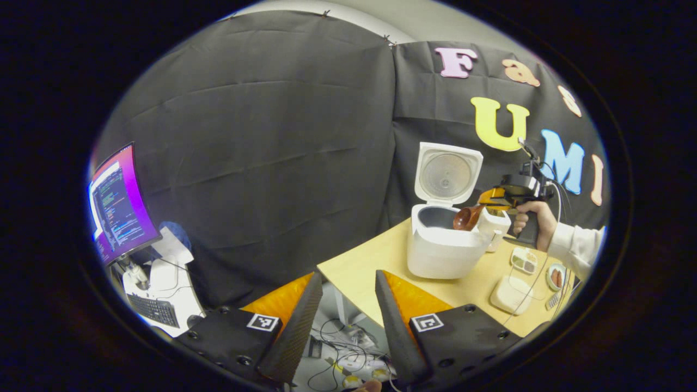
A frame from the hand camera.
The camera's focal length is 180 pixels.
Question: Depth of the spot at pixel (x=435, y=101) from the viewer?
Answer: 84.0cm.

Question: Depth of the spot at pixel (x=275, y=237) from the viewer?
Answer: 80.4cm.

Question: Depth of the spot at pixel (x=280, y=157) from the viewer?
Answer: 69.4cm.

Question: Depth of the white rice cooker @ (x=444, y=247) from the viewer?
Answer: 39.7cm.

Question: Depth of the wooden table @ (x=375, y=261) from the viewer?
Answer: 59.3cm.

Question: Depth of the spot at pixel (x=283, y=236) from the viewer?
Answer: 83.7cm.

